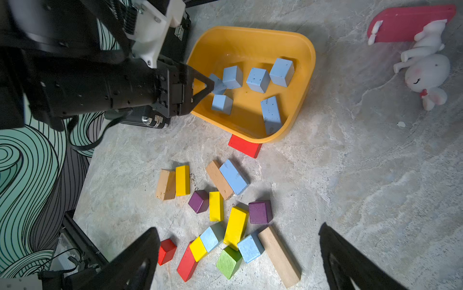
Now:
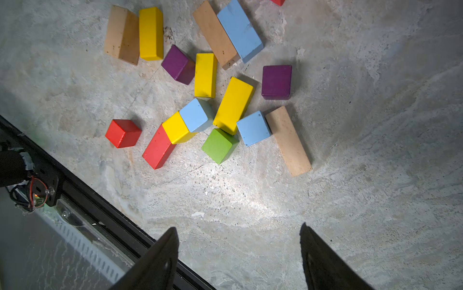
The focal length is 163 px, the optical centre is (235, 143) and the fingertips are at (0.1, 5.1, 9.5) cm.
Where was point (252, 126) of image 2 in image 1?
[247, 247]
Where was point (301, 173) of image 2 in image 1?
[293, 284]
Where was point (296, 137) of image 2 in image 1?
[282, 252]
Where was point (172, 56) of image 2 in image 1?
[194, 199]
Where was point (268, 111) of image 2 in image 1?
[260, 229]
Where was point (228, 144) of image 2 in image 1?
[233, 262]
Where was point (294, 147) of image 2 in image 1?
[282, 260]
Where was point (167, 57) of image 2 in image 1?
[191, 199]
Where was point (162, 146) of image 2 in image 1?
[190, 263]
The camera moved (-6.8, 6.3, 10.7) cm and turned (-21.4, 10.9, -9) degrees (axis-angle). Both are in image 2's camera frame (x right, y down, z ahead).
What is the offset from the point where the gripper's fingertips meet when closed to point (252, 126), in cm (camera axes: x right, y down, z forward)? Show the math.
Same point in image 1: (247, 247)
Lens distortion: small, but non-square pixels can throw off triangulation
Depth by eye ≈ 18.1 cm
Right of the camera ≈ 1.9 cm
Down from the camera ≈ -1.7 cm
Offset = (right, down, depth) - fingertips = (1.9, -1.7, 18.1) - (0.1, 5.1, 9.5) = (1.8, -6.8, 8.6) cm
Between the fingers? no
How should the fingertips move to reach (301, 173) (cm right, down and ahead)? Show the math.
Same point in image 1: (293, 284)
Lens distortion: small
With the camera's turn undone = (293, 284) rotated by (21.4, -10.9, 9) degrees = (239, 201)
Parallax in x = 239 - 301 = -62 px
Pixels from centre = 239 - 235 = 4 px
Depth = (focal length · move right - pixels from centre · move ahead) / parallax = (163 · (-6.8) - 4 · 10.7) / (-62) = (-1108.4 - 42.8) / (-62) = -1151.2 / (-62) = 18.6 cm
Right of the camera ≈ 7.5 cm
Down from the camera ≈ 3.2 cm
Offset = (right, down, depth) - fingertips = (7.5, 3.2, 18.6) - (0.1, 5.1, 9.5) = (7.4, -1.9, 9.1) cm
Between the fingers? no
